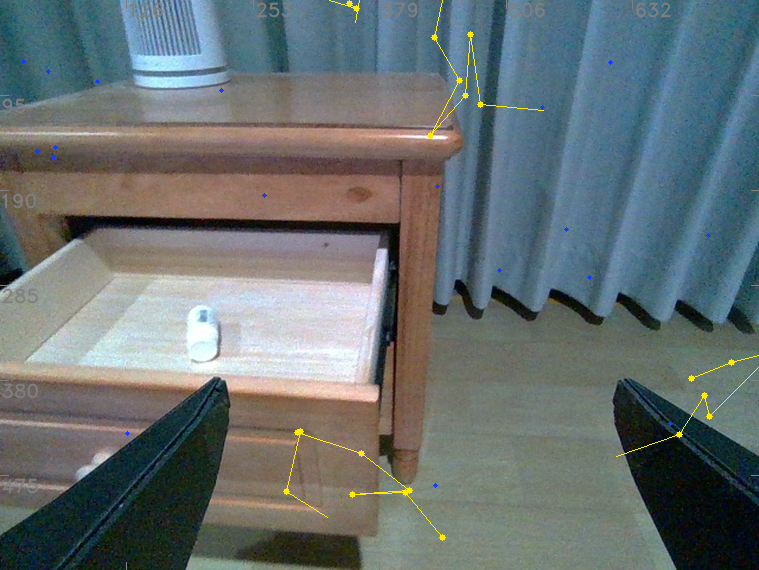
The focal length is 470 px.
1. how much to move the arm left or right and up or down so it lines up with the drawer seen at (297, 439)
left: 6.2 cm / down: 16.6 cm
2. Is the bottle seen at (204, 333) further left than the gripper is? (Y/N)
Y
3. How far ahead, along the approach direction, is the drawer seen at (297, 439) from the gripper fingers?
about 13.9 cm
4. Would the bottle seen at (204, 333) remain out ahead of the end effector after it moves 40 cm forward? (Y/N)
N
